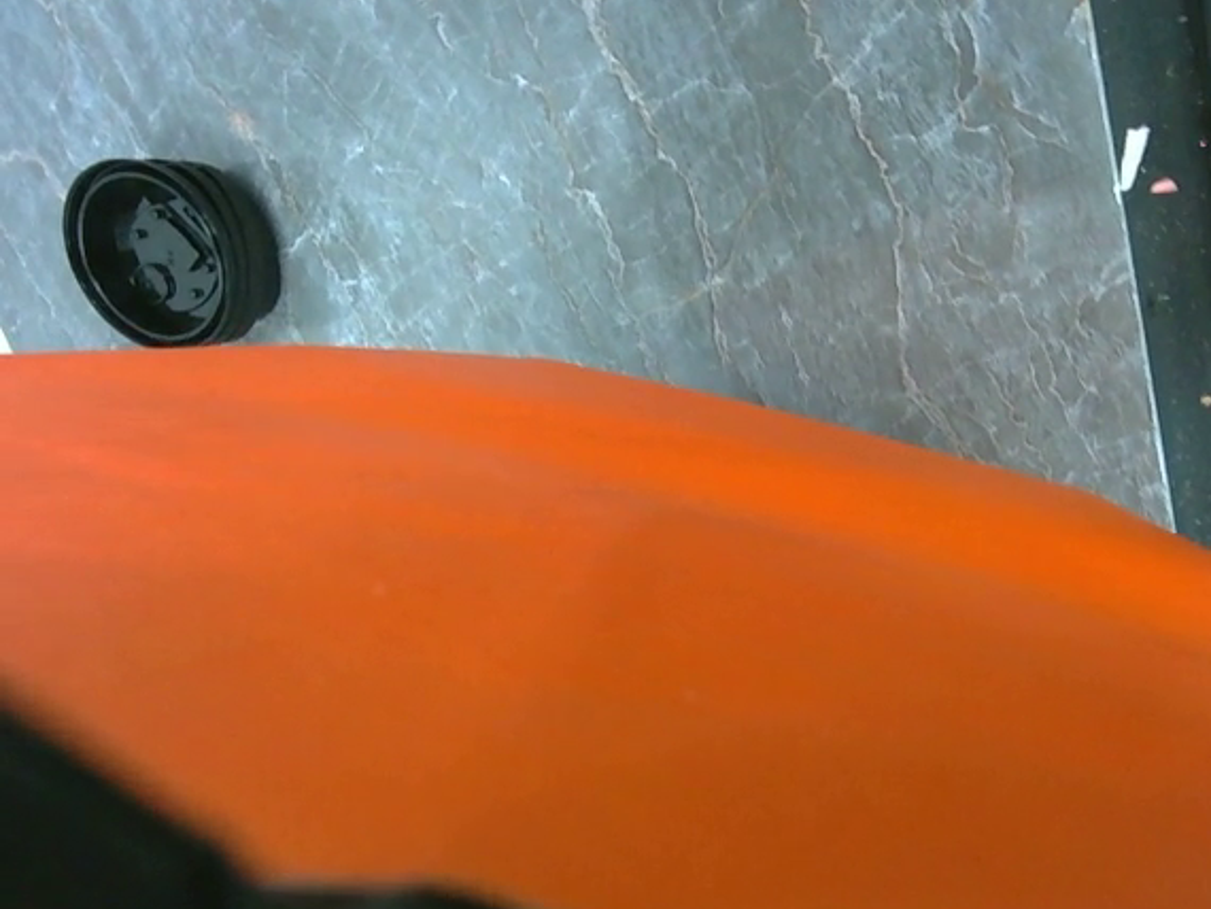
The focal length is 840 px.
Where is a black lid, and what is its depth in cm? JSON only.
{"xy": [173, 249], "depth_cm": 40.7}
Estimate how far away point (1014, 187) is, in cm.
25.6
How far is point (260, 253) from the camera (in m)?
0.41
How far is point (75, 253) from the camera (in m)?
0.40
